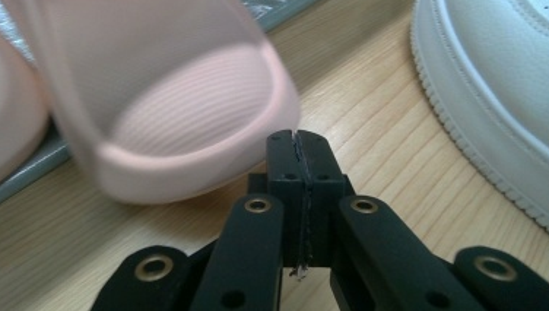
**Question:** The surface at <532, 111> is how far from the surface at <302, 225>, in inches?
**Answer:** Around 4.4 in, point to point.

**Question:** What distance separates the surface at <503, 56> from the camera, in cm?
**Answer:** About 13.5 cm.

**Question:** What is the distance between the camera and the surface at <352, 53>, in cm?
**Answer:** 18.7 cm.

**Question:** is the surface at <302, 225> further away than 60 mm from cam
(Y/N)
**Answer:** Y

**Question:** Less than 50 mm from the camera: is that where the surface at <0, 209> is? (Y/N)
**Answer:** N

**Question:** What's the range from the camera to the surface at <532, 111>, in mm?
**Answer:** It's 128 mm away.

